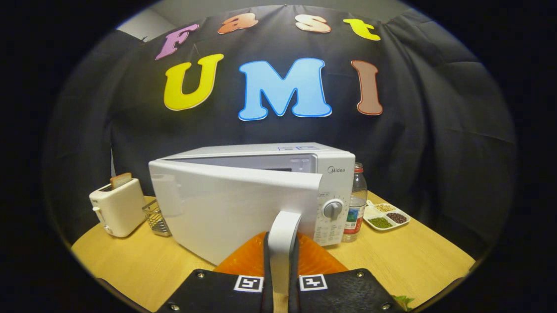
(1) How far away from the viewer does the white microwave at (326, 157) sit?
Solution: approx. 10.3 inches
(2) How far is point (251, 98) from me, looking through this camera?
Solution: approx. 22.4 inches
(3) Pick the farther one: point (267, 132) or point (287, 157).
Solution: point (267, 132)
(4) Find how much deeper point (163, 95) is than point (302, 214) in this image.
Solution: approx. 17.3 inches
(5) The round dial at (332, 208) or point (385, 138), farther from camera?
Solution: point (385, 138)
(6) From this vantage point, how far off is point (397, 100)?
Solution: approx. 21.9 inches
